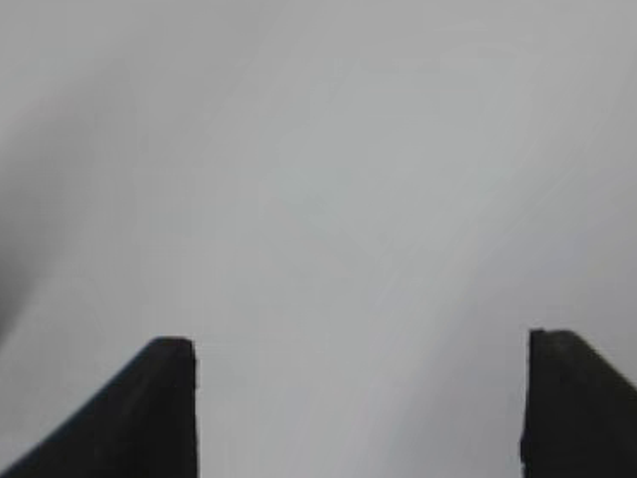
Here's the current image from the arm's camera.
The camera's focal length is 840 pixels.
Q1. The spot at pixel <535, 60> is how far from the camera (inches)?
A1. The camera is 16.4 inches from the spot at pixel <535, 60>.

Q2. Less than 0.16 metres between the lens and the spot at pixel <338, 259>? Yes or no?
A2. no

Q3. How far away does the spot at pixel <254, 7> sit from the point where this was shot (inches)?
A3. The camera is 17.8 inches from the spot at pixel <254, 7>.

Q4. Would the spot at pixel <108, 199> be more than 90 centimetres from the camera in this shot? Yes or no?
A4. no

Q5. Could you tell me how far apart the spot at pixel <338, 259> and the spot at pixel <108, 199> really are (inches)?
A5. I'd say 4.6 inches.

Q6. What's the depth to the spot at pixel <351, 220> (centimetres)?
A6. Estimated at 39.0 centimetres.

